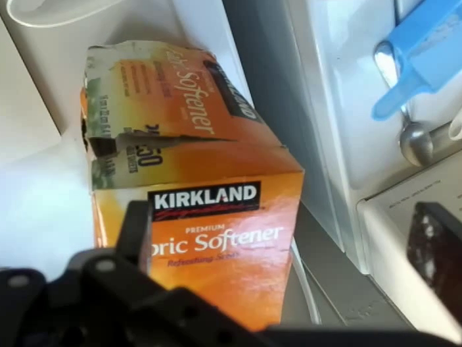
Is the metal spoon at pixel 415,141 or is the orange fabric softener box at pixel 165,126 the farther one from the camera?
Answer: I think the metal spoon.
